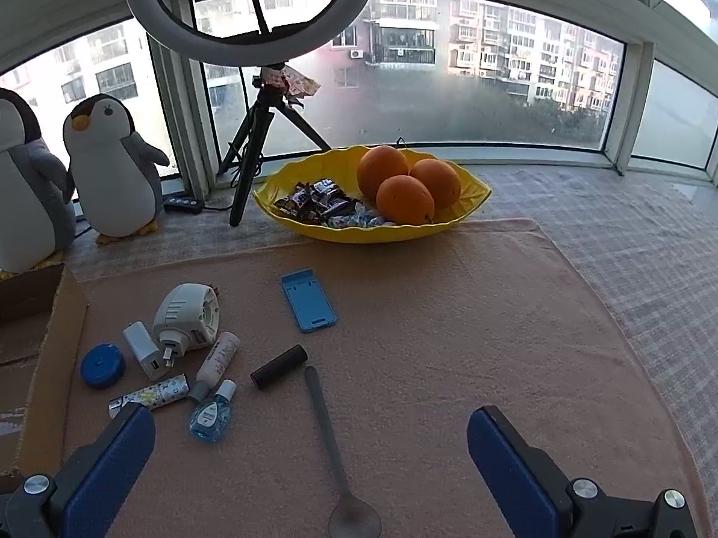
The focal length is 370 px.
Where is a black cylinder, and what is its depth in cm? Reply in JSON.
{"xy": [293, 357], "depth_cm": 32.1}
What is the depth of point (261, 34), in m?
0.34
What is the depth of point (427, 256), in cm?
42.3
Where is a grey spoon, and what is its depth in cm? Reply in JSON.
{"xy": [353, 523], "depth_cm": 22.3}
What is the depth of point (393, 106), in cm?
55.0
